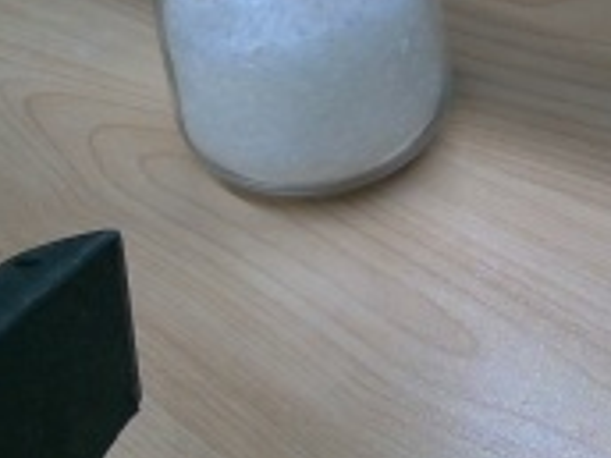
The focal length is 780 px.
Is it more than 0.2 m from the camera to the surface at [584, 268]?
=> No.
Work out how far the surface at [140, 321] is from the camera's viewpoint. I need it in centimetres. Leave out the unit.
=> 13.6
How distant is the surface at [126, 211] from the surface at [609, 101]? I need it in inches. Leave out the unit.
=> 4.0
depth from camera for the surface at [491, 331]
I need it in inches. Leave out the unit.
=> 4.8
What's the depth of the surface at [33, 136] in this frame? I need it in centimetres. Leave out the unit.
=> 17.9
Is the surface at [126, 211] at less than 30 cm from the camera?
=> Yes.
